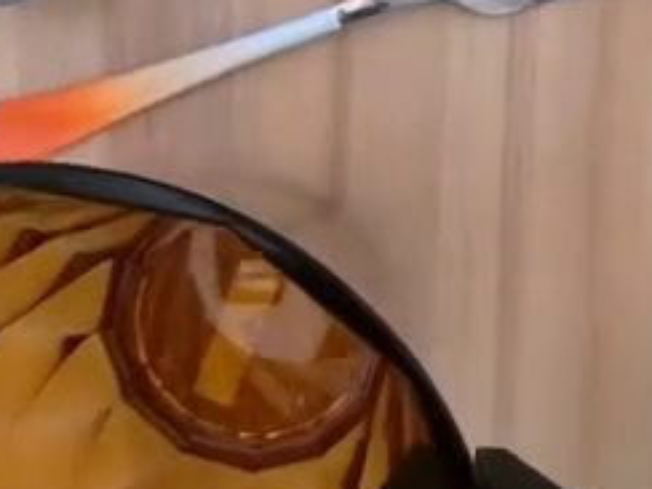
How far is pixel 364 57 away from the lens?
0.627 ft

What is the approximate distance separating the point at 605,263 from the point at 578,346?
20 mm

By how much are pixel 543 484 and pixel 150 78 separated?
134 millimetres

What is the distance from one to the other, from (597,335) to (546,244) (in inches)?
0.99

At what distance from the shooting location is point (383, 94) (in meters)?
0.192

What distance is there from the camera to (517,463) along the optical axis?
0.098 meters

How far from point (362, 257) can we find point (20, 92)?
82 mm

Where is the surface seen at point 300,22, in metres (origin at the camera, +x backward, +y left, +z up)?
(-0.189, 0.005, 0.046)

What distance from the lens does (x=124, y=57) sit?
0.194 meters

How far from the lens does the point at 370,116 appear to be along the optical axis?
193 millimetres

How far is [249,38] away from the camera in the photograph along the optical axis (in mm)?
190

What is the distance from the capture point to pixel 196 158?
0.197m

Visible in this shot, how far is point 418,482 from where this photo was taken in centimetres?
9.1

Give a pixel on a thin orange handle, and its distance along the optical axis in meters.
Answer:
(340, 17), 0.188 meters

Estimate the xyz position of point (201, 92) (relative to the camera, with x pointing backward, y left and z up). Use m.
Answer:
(-0.194, 0.026, 0.032)
